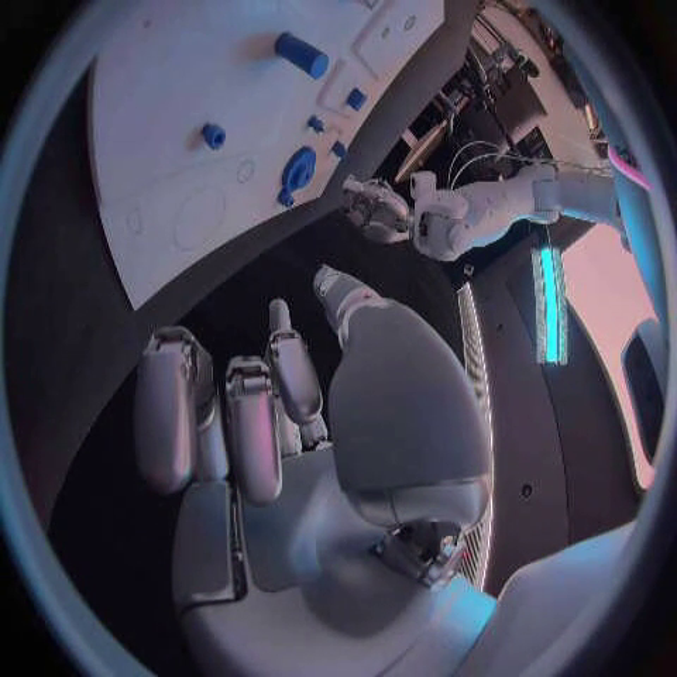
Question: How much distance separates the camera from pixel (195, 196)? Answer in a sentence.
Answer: The range from the camera to pixel (195, 196) is 12.8 centimetres.

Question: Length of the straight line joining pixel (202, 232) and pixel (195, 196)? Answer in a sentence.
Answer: The 3D distance between pixel (202, 232) and pixel (195, 196) comes to 4.6 centimetres.

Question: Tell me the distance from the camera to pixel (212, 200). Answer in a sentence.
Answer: Pixel (212, 200) sits 15.1 centimetres from the camera.

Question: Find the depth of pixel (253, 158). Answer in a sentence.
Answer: The image puts pixel (253, 158) at a depth of 15.6 centimetres.

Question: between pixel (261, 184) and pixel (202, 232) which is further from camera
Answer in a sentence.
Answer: Of the two, pixel (261, 184) and pixel (202, 232), the farther is pixel (261, 184).

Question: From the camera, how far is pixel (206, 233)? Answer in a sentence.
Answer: The estimated depth of pixel (206, 233) from the camera is 17.6 centimetres.

